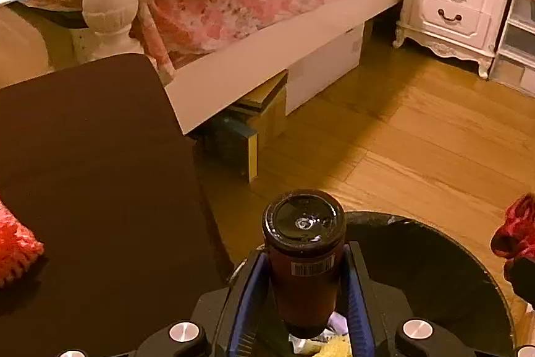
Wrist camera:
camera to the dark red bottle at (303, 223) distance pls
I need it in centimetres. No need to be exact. 10
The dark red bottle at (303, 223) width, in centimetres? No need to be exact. 2
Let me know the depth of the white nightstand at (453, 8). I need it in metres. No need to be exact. 1.63
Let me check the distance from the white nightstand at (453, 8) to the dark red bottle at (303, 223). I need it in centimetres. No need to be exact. 187
